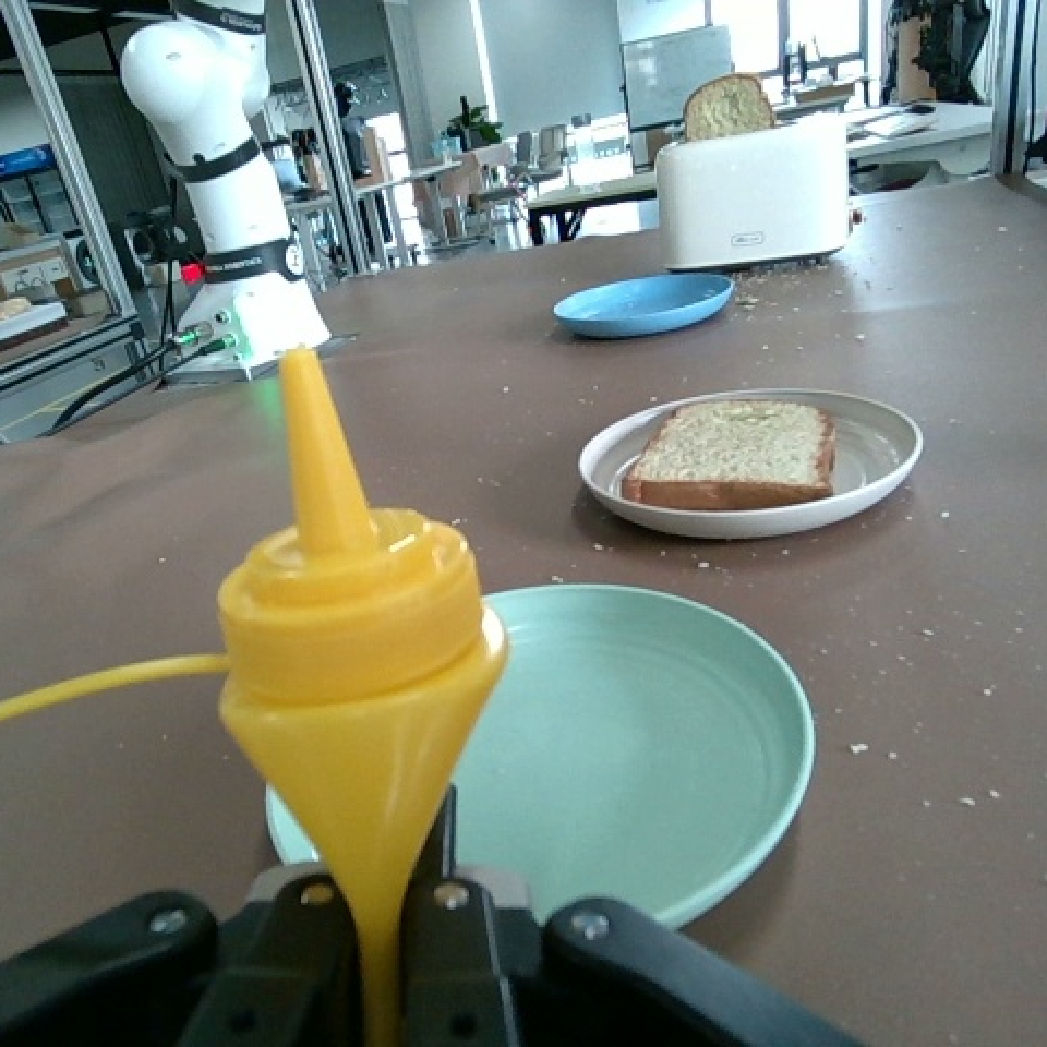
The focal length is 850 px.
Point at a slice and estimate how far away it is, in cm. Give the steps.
Position in the image: (718, 452)
Edges: (642, 454), (832, 454)
Size in pixels = 832 - 642 = 190 px
Real size ≈ 10.9 cm
Distance from the camera = focal length * real size / size in pixels = 850 * 10.9 / 190 = 48.8 cm
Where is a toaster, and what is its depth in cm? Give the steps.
Position in the image: (753, 197)
Edges: (659, 208), (847, 182)
Size in pixels = sqrt((847 - 659)^2 + (208 - 182)^2) = 190 px
Real size ≈ 22.4 cm
Distance from the camera = focal length * real size / size in pixels = 850 * 22.4 / 190 = 100.2 cm
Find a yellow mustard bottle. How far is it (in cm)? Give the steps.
Position in the image: (365, 642)
Edges: (234, 670), (468, 733)
Size in pixels = sqrt((468 - 234)^2 + (733 - 670)^2) = 242 px
Real size ≈ 3.5 cm
Distance from the camera = focal length * real size / size in pixels = 850 * 3.5 / 242 = 12.3 cm
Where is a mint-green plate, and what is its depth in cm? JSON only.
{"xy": [638, 762], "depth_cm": 31.7}
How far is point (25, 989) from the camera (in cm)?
9.7
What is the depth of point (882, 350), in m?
0.707
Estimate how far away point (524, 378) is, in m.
0.828
